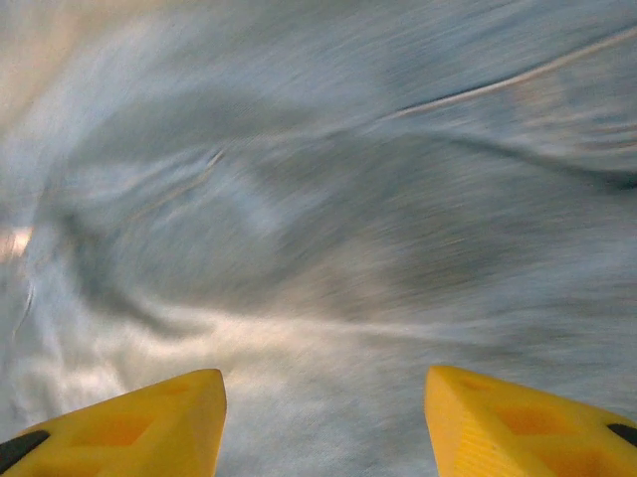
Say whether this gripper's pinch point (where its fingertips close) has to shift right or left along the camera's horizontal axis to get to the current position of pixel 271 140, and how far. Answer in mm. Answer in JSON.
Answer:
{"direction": "left", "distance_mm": 30}

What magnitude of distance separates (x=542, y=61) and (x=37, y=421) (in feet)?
1.591

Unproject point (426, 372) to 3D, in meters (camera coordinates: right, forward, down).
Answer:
(0.057, 0.209, 0.072)

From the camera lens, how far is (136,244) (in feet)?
0.903

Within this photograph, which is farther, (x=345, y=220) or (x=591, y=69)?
(x=345, y=220)

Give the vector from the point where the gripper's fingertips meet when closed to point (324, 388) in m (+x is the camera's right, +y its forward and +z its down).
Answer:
(0.001, 0.142, 0.055)

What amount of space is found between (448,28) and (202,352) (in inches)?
9.56

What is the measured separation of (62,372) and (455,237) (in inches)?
13.65

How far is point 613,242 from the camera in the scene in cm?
16.7

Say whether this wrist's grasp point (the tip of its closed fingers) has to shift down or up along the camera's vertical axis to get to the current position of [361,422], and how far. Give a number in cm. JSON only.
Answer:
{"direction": "down", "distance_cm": 7.4}

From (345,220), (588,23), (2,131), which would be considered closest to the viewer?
(588,23)

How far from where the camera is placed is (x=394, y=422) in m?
0.221

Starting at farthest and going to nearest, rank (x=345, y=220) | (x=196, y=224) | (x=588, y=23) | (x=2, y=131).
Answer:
(x=2, y=131), (x=196, y=224), (x=345, y=220), (x=588, y=23)

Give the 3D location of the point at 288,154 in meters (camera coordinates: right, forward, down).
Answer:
(-0.019, 0.219, -0.047)

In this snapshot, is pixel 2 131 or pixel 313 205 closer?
pixel 313 205

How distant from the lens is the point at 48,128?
0.291m

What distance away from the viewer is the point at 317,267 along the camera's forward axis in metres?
0.224

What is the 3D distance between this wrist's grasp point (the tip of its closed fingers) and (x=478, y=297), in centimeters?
12.5

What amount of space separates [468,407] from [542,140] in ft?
0.475

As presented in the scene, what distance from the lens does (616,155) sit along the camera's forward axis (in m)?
0.161

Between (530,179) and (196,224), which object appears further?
(196,224)

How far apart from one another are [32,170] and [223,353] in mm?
216

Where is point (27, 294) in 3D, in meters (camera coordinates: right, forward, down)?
(-0.258, 0.336, 0.049)

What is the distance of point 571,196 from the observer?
170 millimetres

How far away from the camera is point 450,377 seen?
0.267 ft

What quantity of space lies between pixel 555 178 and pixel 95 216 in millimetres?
297

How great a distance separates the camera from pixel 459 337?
0.653 ft
